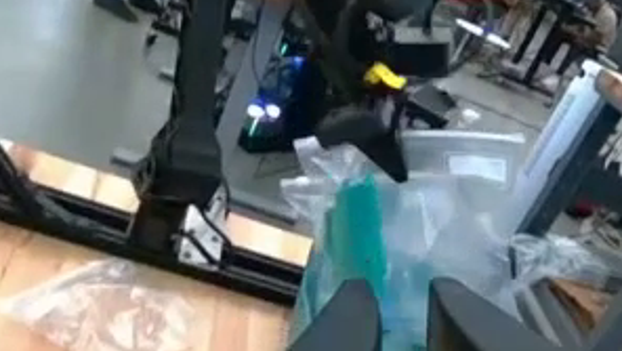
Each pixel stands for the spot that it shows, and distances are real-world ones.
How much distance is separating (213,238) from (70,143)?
2078 mm

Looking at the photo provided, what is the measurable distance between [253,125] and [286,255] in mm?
2137

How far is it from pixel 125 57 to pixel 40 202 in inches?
122.23

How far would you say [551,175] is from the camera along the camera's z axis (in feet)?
7.472

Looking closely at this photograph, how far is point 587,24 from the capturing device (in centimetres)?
524.4

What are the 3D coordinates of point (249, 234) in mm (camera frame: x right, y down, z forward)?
(-87, 84, 965)

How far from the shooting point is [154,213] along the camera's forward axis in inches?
32.79

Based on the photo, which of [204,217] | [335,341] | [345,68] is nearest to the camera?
[335,341]

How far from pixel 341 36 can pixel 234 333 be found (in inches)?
15.38

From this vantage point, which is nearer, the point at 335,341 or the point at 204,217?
the point at 335,341

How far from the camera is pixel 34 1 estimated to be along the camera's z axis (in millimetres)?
3898

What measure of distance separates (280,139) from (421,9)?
261.6 centimetres

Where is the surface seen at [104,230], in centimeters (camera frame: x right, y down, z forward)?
(-25.3, 6.7, 83.7)

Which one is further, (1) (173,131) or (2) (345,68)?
(1) (173,131)

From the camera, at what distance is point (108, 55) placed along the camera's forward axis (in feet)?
12.034

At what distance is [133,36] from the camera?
13.301 feet

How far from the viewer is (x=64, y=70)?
3.309 metres

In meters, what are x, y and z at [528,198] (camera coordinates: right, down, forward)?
(0.778, 0.084, 2.411)

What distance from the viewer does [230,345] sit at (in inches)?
30.03

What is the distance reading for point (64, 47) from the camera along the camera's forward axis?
139.63 inches

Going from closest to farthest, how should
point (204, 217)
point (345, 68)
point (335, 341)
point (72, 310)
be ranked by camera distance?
point (335, 341)
point (345, 68)
point (72, 310)
point (204, 217)

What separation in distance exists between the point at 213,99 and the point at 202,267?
0.213 metres

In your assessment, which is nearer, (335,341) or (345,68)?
(335,341)
